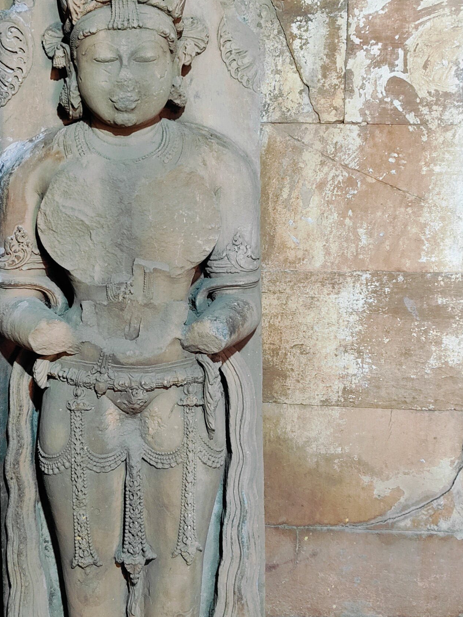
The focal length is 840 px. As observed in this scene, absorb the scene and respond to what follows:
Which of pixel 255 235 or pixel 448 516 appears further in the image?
pixel 448 516

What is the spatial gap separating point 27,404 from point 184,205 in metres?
0.91

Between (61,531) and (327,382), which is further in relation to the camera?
(327,382)

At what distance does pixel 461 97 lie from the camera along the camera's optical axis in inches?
127

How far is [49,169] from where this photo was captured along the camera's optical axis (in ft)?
9.07

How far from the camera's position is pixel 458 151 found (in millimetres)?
3267

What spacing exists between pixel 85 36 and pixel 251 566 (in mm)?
1900

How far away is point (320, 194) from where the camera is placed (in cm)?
328

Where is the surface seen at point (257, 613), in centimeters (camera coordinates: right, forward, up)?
(8, 308, -106)

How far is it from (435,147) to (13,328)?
1724mm

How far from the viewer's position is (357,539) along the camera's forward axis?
3.57m

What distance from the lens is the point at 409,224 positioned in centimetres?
332

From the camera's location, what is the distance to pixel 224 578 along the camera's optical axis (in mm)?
3029

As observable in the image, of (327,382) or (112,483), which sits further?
(327,382)

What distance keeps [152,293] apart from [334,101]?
3.56 ft

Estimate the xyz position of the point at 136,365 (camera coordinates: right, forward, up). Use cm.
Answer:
(-31, 274, -18)

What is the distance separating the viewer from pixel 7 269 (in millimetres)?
2829

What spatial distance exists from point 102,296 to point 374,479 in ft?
4.73

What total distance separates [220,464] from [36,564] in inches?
29.9

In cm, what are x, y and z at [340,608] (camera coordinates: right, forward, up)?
(43, 361, -121)

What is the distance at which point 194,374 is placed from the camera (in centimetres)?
279
